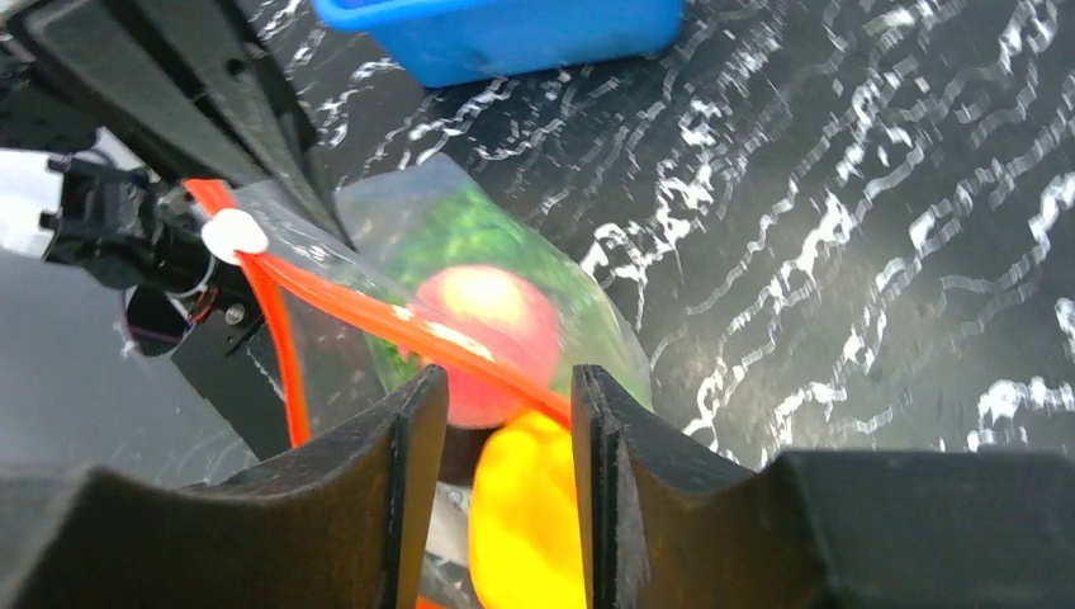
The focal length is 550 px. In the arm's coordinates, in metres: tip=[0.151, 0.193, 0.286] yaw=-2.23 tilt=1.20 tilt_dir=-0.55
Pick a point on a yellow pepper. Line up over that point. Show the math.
Yellow pepper: pixel (524, 501)
Where the gripper would land: (622, 441)
Error right in the picture ≈ -0.016 m
Error up in the picture ≈ -0.035 m
Picture right, in the arm's axes = (cos(yaw), sin(yaw)) = (cos(-2.23), sin(-2.23)) = (-0.612, -0.790)
Picture up, in the arm's axes = (-sin(yaw), cos(yaw)) = (0.790, -0.612)
Move = error right * picture right + error up * picture up = -0.016 * (-0.612, -0.790) + (-0.035) * (0.790, -0.612) = (-0.018, 0.034) m
Goal = tip + move = (0.151, 0.193) + (-0.018, 0.034) = (0.133, 0.227) m
Length of the move = sqrt((-0.018)^2 + 0.034^2) = 0.038 m
Lined up before moving (within 0.02 m)? 0.038 >= 0.02, so no
